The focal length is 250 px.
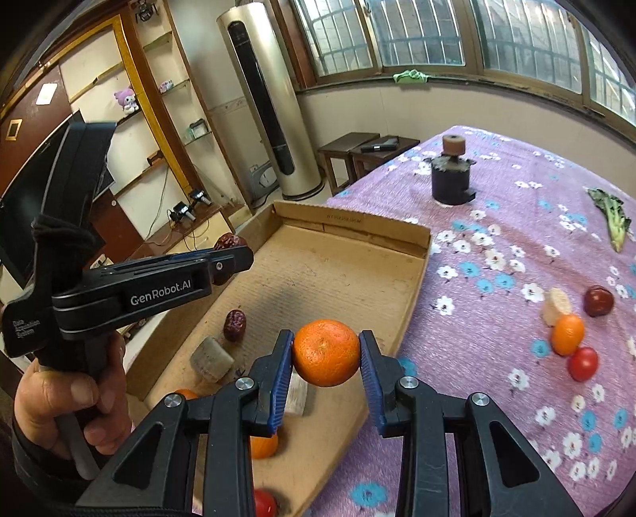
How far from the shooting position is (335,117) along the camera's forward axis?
1.574 metres

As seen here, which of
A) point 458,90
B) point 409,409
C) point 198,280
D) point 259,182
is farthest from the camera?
point 259,182

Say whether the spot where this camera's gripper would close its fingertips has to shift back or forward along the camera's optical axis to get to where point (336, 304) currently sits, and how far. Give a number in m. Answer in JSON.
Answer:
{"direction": "forward", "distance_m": 0.099}

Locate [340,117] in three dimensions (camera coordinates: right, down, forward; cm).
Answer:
(11.3, -115.4, 154.1)

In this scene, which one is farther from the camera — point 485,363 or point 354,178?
point 354,178

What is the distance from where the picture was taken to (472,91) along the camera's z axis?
2.565ft

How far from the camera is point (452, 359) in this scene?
17.0 centimetres

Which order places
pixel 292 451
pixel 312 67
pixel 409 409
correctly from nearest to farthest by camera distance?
1. pixel 409 409
2. pixel 292 451
3. pixel 312 67

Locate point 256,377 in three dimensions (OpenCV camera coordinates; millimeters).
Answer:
(-26, 39, 85)

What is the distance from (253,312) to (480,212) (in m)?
0.305

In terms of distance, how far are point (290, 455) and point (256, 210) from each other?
2.118 metres

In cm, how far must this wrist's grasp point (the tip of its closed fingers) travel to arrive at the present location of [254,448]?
9.7

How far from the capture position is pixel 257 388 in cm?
7.7

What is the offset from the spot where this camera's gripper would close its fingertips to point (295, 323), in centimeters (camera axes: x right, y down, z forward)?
(-2.8, 1.0, 9.3)

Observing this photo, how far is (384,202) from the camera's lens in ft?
1.072

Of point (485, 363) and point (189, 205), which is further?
point (189, 205)

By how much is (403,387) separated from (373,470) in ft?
0.367

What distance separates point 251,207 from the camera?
1999mm

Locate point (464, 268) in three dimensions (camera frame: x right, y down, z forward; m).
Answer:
(0.145, -0.005, 0.226)

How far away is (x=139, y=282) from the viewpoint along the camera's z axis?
0.081 m

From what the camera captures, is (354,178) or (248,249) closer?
(248,249)

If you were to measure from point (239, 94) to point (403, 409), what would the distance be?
2211 millimetres

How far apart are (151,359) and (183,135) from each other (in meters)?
1.887

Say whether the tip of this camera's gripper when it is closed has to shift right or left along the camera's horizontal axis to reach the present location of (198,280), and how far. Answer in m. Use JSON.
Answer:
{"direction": "left", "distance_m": 0.065}

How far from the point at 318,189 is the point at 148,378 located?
1987mm

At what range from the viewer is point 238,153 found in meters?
1.797

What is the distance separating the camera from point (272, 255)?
0.291 m
